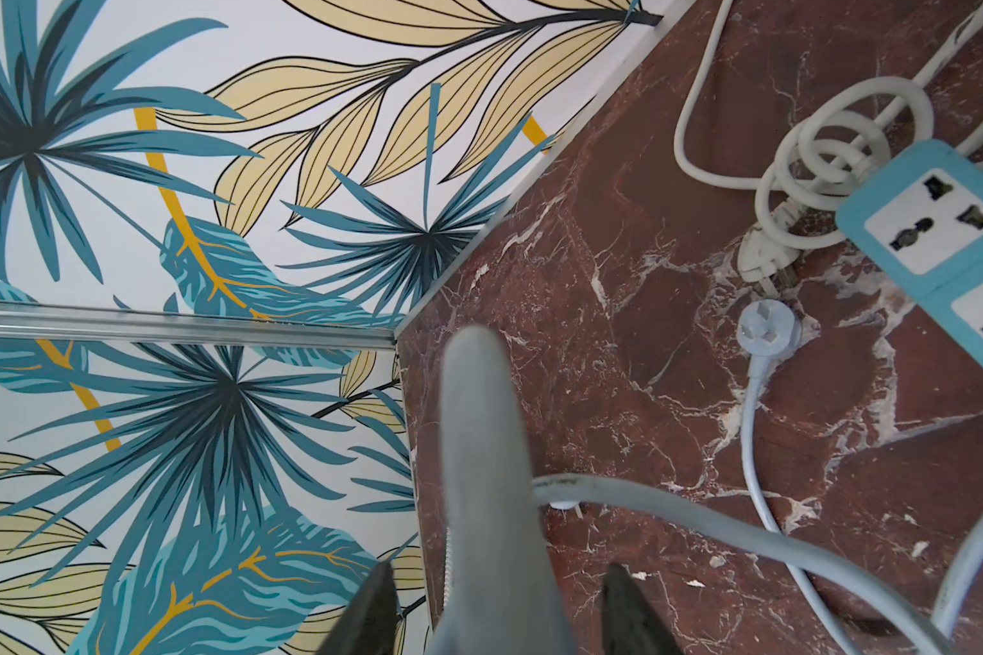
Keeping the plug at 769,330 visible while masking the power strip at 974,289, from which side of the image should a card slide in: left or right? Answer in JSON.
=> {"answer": "right"}
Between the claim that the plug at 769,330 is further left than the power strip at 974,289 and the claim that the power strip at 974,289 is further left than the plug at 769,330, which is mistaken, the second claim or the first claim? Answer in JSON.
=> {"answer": "the second claim"}
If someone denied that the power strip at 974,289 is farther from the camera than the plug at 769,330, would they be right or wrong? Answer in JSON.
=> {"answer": "right"}
